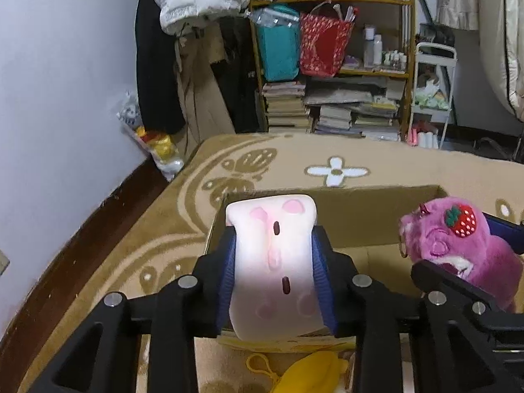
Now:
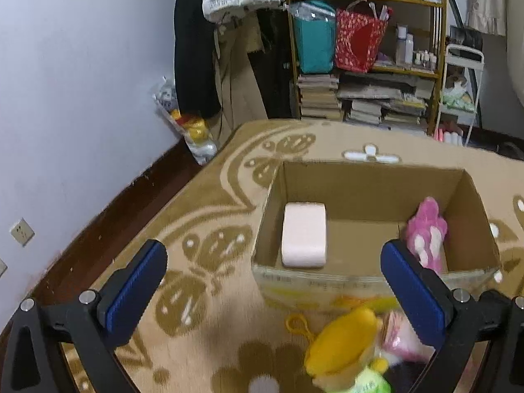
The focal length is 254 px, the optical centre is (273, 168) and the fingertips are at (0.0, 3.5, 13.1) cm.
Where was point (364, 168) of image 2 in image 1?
[320, 195]
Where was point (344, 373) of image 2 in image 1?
out of view
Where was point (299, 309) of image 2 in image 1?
[258, 351]
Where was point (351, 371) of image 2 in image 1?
out of view
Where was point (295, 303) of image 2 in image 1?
[253, 348]
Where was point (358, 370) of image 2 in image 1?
out of view
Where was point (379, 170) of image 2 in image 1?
[339, 196]
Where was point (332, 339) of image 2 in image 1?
[293, 384]
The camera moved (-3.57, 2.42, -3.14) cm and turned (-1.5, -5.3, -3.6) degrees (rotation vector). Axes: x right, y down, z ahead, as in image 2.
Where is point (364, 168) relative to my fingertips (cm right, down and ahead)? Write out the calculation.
Same point in image 1: (320, 195)
Lens distortion: small
Without the rotation = (320, 195) rotated by (1.5, 5.3, 3.6) degrees = (343, 192)
Disparity in y = 192 - 168 = 24 px
Pixels from centre = 192 - 168 = 24 px
Depth = (focal length * move down - pixels from centre * move ahead) / disparity = (254 * 2.42 - 24 * (-3.14)) / 24 = (614.68 - (-75.36)) / 24 = 690.04 / 24 = 28.8 cm
Right of the camera ≈ 10.8 cm
Down from the camera ≈ 0.1 cm
From the fingertips = (right, down, depth) - fingertips = (10.8, 0.1, 28.8) - (0.0, 3.5, 13.1) = (10.8, -3.4, 15.7) cm
Between the fingers? no
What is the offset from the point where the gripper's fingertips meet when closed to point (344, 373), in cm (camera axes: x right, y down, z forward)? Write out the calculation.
Same point in image 1: out of view, so can't triangulate
Estimated depth ≈ 15.1 cm
Right of the camera ≈ 5.8 cm
Down from the camera ≈ 16.8 cm
From the fingertips = (right, down, depth) - fingertips = (5.8, 16.8, 15.1) - (0.0, 3.5, 13.1) = (5.8, 13.3, 2.0) cm
Between the fingers? no
